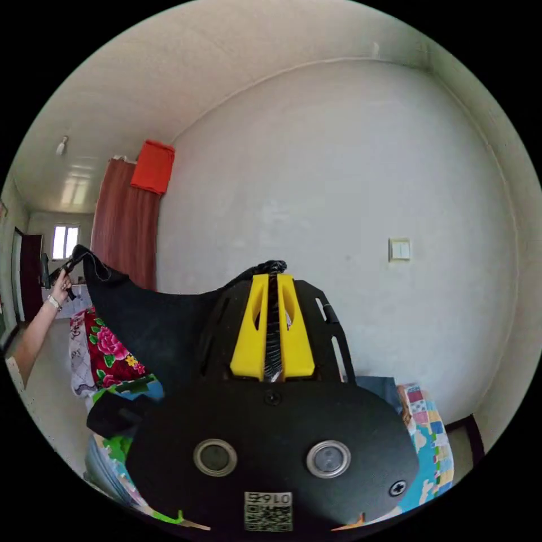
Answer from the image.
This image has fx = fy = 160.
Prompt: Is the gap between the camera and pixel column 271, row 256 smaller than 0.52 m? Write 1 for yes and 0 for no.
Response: 0

